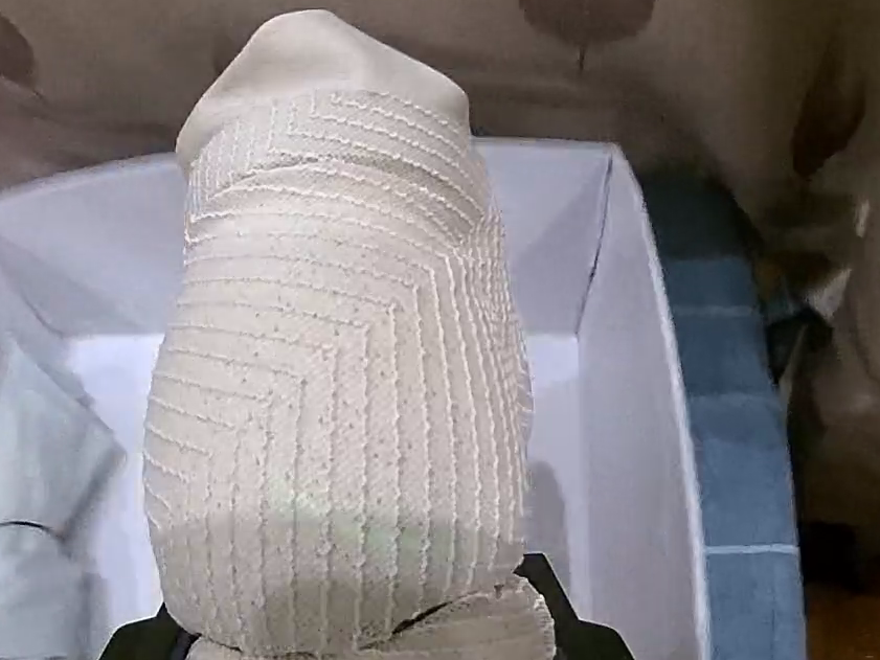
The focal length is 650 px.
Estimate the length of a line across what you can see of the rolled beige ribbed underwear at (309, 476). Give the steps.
Physical size: about 5.4 cm
Edge pixels: (145, 495), (525, 452)
Size in pixels = sqrt((525 - 145)^2 + (495 - 452)^2) = 382 px
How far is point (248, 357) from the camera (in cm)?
8.2
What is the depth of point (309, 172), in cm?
8.9
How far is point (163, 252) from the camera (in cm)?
26.4
